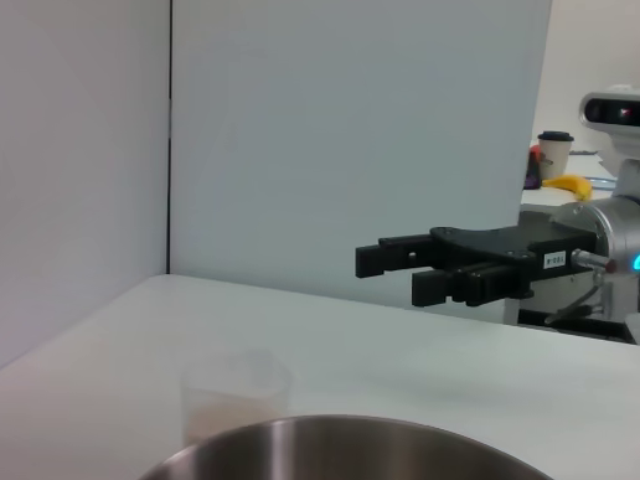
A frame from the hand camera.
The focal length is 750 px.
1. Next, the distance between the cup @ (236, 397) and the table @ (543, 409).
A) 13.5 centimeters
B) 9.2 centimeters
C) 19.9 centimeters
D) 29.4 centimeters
D
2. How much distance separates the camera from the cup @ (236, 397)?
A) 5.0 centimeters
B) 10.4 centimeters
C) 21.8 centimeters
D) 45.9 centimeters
D
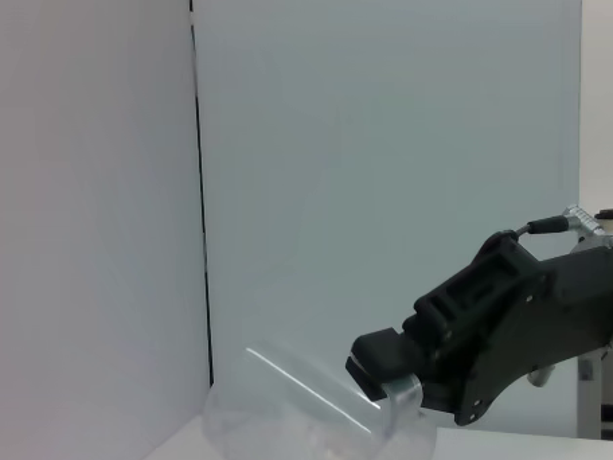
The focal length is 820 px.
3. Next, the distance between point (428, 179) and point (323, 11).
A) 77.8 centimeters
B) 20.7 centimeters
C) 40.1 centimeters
B
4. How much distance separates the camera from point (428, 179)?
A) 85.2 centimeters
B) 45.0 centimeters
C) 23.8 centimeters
A
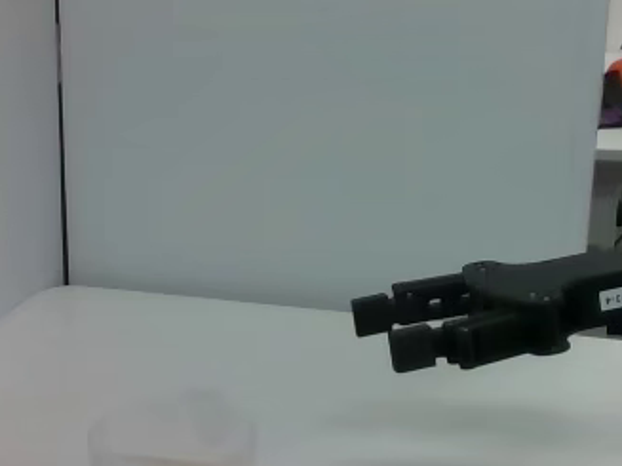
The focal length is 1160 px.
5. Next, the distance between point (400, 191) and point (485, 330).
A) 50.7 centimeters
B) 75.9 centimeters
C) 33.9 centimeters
C
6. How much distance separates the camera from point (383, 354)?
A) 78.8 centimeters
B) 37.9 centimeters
A
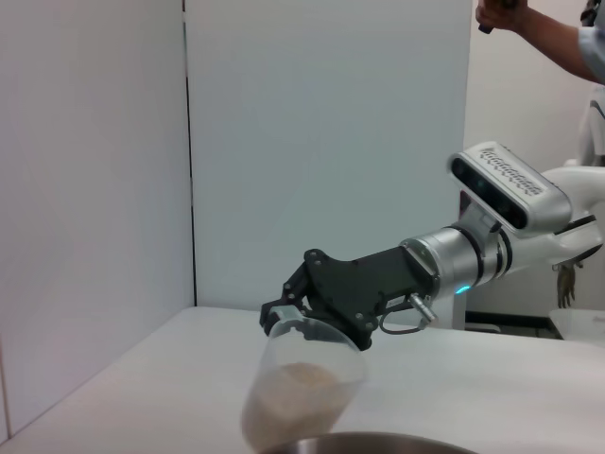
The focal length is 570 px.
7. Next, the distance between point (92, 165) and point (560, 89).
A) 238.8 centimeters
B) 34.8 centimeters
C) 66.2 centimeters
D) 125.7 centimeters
A
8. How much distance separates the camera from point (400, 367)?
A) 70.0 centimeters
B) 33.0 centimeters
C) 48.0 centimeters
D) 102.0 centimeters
A
